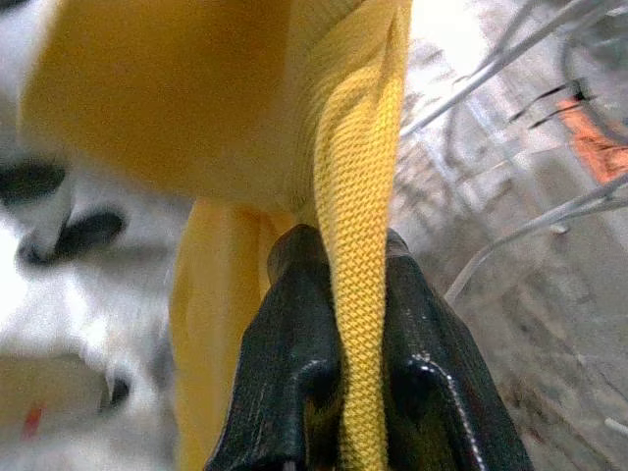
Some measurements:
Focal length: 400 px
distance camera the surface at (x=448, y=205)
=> 1051 mm
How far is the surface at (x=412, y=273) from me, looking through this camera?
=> 66 mm
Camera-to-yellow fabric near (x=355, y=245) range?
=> 61 mm
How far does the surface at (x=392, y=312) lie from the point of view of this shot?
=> 61 mm
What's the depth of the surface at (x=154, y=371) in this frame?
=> 730 mm
